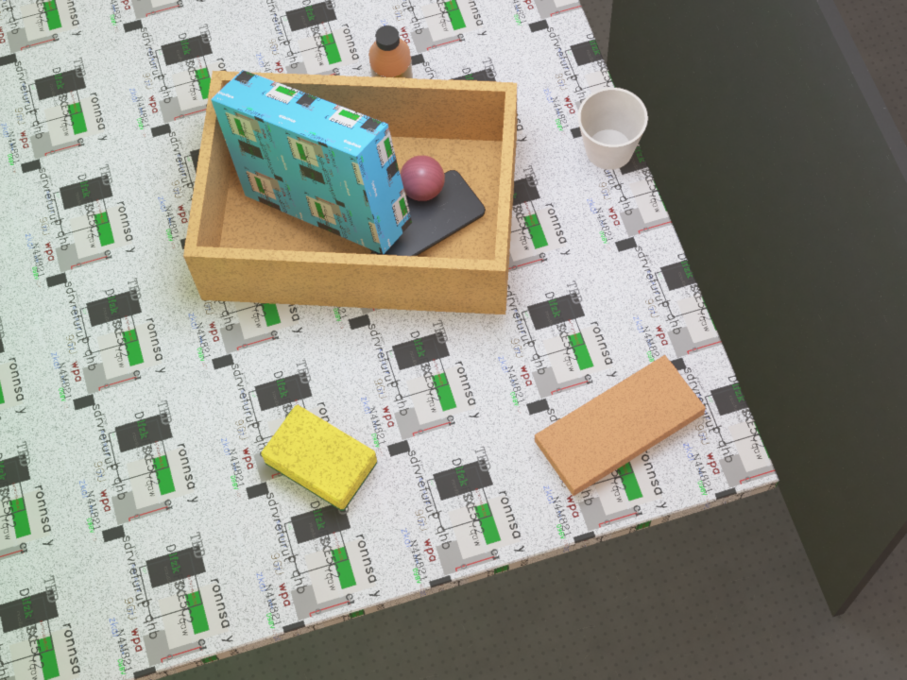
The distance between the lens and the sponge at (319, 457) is 6.0 feet.
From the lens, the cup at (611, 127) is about 6.6 feet away.
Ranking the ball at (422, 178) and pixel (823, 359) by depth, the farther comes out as pixel (823, 359).
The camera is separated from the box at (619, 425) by 6.0 feet.
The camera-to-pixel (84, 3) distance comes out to 7.0 feet.
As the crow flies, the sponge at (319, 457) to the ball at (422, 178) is 1.2 feet.
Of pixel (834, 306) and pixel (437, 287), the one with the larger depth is pixel (834, 306).
